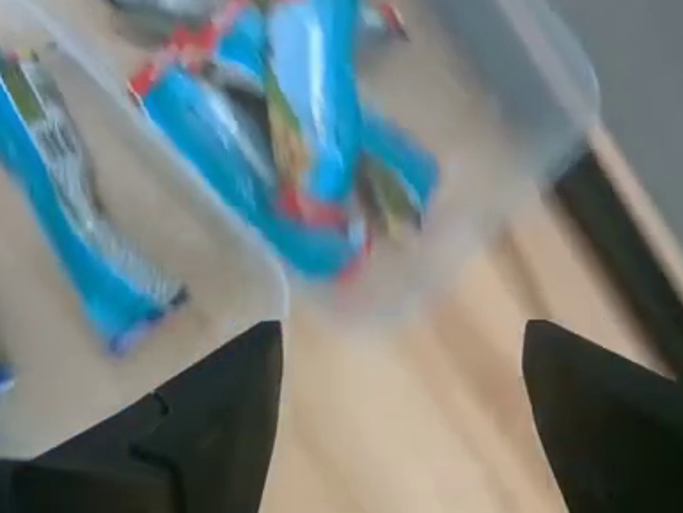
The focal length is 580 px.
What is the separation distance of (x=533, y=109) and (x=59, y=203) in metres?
0.20

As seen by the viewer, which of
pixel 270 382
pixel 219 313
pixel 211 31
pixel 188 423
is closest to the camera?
pixel 188 423

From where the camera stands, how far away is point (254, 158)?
0.24 meters

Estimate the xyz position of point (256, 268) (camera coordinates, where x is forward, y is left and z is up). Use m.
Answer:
(0.268, 0.039, -0.006)

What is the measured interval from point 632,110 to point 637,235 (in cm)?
110.3

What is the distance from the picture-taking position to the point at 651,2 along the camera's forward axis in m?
1.26

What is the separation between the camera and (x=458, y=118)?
11.21 inches

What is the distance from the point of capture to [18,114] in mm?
221

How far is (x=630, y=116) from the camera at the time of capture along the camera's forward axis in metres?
1.25

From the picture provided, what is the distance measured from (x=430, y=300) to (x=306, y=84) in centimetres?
12.3

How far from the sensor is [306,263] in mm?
249

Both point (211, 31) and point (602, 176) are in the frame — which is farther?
point (602, 176)

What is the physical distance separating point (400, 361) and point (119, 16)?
0.672 ft

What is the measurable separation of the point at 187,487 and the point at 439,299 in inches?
9.12

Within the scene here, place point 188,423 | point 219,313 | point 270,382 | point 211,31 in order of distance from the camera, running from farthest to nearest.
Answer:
point 219,313 > point 211,31 > point 270,382 > point 188,423

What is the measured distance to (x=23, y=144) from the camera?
22.3 centimetres

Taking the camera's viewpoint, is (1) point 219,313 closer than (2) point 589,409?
No

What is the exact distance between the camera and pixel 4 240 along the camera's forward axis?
9.84 inches

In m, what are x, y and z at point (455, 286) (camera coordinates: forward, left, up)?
(0.286, -0.056, -0.015)

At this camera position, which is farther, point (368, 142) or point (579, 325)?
point (579, 325)

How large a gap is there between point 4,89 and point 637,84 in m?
1.33

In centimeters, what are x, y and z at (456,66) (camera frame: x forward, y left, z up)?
(28.3, -5.7, 9.4)

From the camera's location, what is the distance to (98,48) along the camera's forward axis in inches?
10.09
